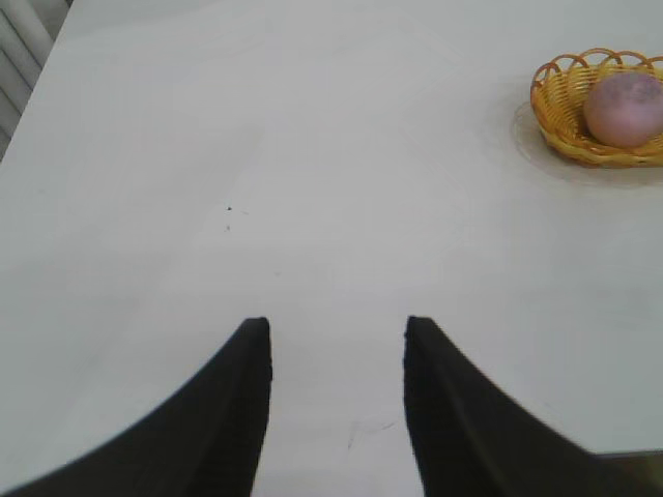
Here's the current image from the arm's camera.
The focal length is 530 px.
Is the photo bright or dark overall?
The photo is bright overall.

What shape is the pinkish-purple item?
Roughly round

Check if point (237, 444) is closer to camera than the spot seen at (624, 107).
Yes.

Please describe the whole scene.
A mostly bare white surface fills the view, with a yellow woven basket at the upper right holding a rounded, pinkish-purple item. Two dark gripper fingers reach in from the bottom edge. A few small dark specks are visible on the surface.

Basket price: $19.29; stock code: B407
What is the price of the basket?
$19.29

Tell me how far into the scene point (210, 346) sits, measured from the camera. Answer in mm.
351 mm.

